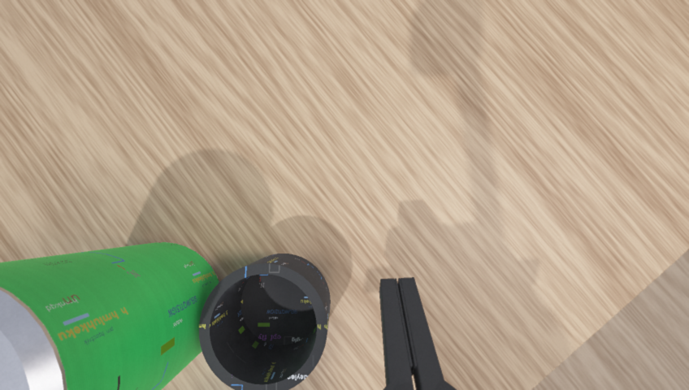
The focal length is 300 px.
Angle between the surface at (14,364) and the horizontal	0°
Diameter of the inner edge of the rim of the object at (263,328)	5 cm
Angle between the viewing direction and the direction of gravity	5°
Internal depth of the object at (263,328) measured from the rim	4 cm
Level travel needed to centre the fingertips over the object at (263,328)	6 cm
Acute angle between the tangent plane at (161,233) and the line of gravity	90°
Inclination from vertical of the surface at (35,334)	45°
